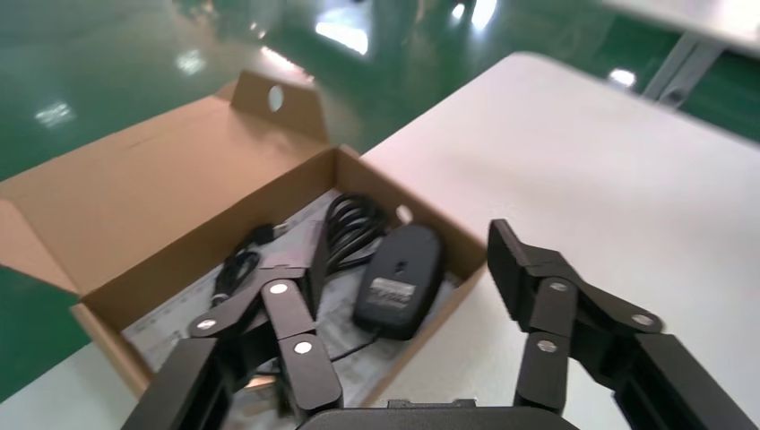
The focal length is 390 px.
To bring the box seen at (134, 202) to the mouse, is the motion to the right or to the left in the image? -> right
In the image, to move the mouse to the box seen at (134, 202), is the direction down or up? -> up
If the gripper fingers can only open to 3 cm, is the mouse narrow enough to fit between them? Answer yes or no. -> no
